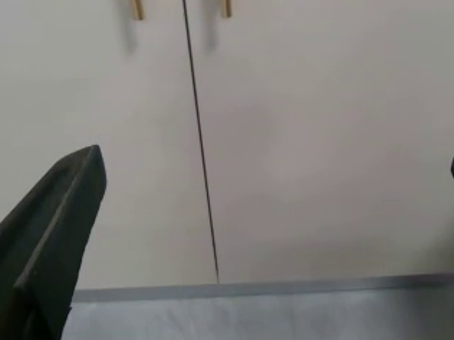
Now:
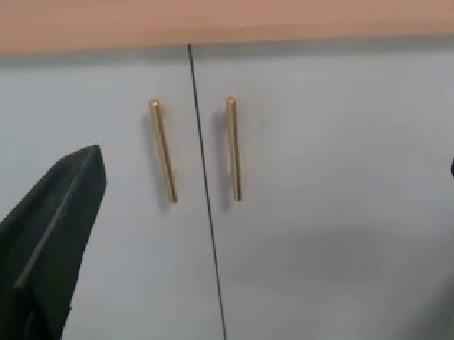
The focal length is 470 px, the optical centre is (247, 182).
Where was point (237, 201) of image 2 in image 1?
[225, 21]
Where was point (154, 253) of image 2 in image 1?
[120, 117]
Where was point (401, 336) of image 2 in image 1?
[428, 258]
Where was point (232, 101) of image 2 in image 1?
out of view
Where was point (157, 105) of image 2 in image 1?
out of view
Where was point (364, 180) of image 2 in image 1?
out of view
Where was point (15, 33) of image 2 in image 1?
out of view
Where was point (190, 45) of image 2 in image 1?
out of view
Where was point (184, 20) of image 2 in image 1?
out of view
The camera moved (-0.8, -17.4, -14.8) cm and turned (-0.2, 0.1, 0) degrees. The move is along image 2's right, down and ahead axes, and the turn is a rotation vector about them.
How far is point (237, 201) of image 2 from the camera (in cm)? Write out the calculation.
Same point in image 1: (225, 21)
Lens distortion: small
Corrected for the turn = (225, 21) rotated by (0.2, -0.1, 0) degrees = (224, 19)
Disparity in y = 19 − 201 = -182 px
Pixels from centre = 19 − 182 = -163 px
Depth = (focal length × move down − pixels from centre × move ahead) ÷ disparity = (470 × (-17.4) − (-163) × (-14.8)) ÷ (-182) = (-8178 − 2412.4) ÷ (-182) = -10590.4 ÷ (-182) = 58.2 cm
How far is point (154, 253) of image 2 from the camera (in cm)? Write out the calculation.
Same point in image 1: (120, 117)
Lens distortion: small
Corrected for the turn = (120, 117) rotated by (0.2, -0.1, 0) degrees = (119, 115)
Disparity in y = 115 − 253 = -138 px
Pixels from centre = 115 − 182 = -67 px
Depth = (focal length × move down − pixels from centre × move ahead) ÷ disparity = (470 × (-17.4) − (-67) × (-14.8)) ÷ (-138) = (-8178 − 991.6) ÷ (-138) = -9169.6 ÷ (-138) = 66.4 cm
